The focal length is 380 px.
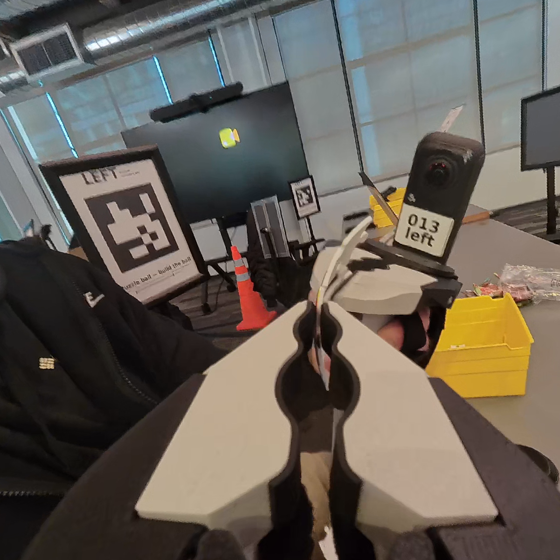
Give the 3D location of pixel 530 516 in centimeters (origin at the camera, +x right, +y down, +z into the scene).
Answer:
(4.3, 4.0, 5.4)

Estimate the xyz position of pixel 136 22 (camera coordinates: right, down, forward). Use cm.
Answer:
(-137.4, -246.9, 439.9)

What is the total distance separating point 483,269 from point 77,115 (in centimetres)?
582.1

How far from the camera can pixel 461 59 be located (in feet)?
15.49

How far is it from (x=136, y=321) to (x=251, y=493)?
0.47 meters

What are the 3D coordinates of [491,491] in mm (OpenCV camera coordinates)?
(38, 38, 59)

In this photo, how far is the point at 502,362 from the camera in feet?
1.75

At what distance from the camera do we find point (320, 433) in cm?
65.1

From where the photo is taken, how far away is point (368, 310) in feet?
0.58

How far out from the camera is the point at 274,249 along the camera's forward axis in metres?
2.09

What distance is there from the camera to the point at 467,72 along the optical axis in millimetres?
4740

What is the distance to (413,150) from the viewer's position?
196.37 inches

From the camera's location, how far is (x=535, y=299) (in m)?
0.84

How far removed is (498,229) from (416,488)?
1.79 m

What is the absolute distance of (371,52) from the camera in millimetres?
4868
